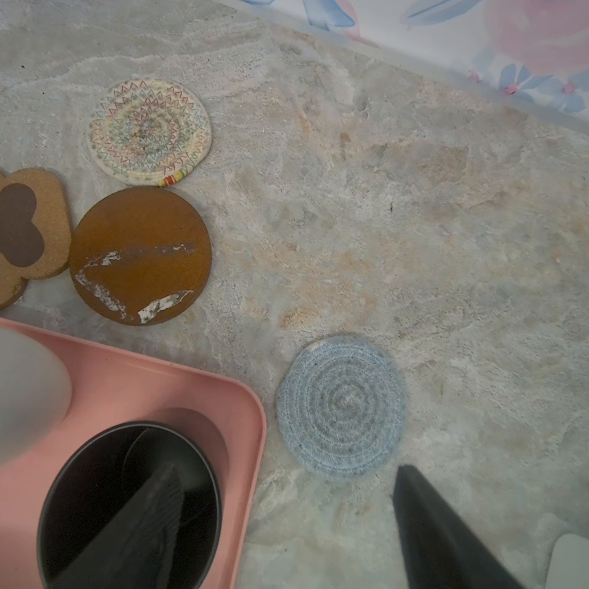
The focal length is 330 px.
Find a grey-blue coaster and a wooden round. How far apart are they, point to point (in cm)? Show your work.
Grey-blue coaster: pixel (343, 393), depth ≈ 27.5 cm
Wooden round: pixel (140, 246), depth ≈ 27.4 cm
Gap across the image ≈ 20.3 cm
Depth gap = 27.5 - 27.4 = 0.1 cm
Straight-line distance = sqrt(gap across the image^2 + depth gap^2) = sqrt(20.3^2 + 0.1^2) = 20.3 cm
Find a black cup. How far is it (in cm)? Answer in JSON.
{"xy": [127, 457], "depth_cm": 23.6}
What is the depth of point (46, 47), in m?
0.314
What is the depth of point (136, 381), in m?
0.256
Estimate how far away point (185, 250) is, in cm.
27.7
